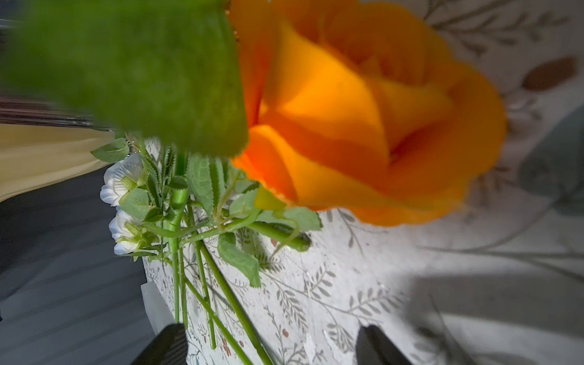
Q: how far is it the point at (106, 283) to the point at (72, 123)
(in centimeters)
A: 57.3 centimeters
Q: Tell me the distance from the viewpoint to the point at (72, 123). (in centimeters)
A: 25.0 centimeters
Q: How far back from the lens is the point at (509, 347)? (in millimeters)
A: 77 millimeters
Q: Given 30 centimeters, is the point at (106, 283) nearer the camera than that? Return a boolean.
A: False
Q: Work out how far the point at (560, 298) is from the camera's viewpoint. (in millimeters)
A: 68 millimeters
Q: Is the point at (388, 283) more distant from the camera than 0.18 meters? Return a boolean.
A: False
